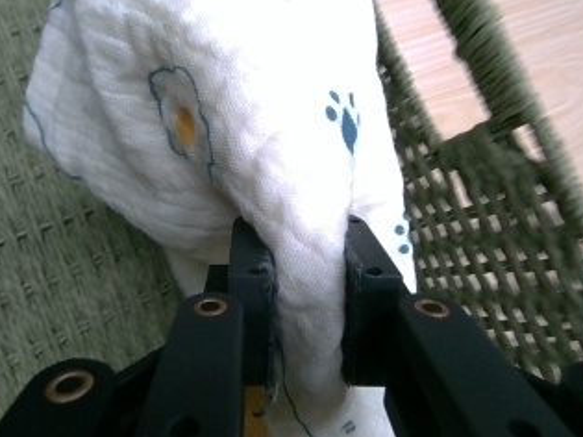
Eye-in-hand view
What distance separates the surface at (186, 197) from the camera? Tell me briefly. 4.3in, roughly.
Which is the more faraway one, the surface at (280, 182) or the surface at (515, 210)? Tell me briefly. The surface at (515, 210) is the more distant one.
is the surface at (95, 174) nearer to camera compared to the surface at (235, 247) no
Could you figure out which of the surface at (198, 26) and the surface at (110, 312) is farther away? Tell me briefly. My answer is the surface at (110, 312).
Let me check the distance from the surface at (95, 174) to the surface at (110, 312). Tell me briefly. Roughly 3.6in in a straight line.
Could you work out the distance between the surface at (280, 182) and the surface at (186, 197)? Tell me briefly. Approximately 1.5in.
